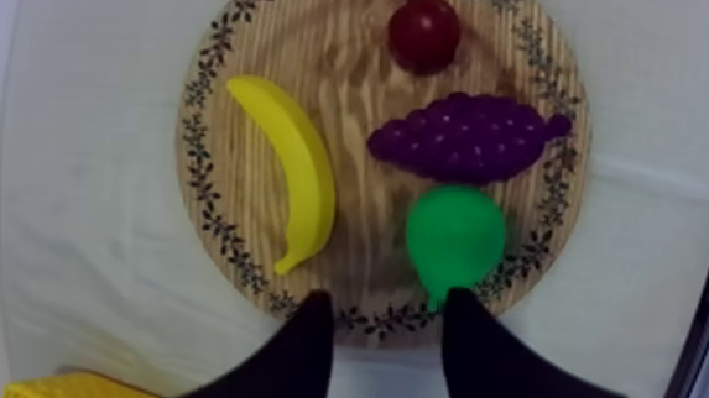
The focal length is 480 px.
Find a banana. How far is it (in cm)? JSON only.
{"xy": [277, 113], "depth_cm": 33.7}
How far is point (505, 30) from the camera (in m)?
0.337
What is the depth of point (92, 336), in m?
0.448
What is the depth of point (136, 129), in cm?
39.9
